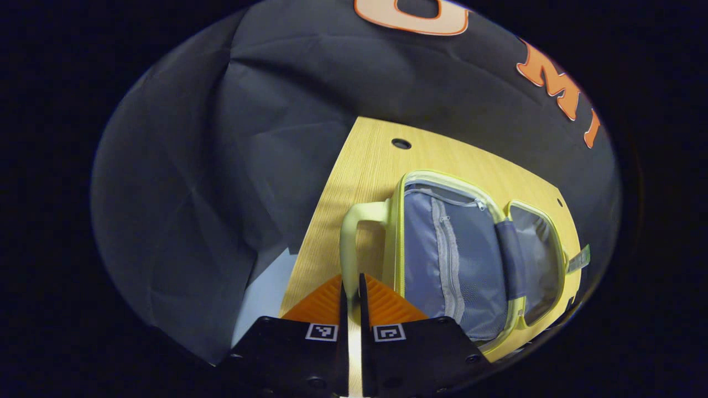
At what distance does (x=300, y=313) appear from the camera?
77 millimetres

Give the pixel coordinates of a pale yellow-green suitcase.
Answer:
(443, 255)

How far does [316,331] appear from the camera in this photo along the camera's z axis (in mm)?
59
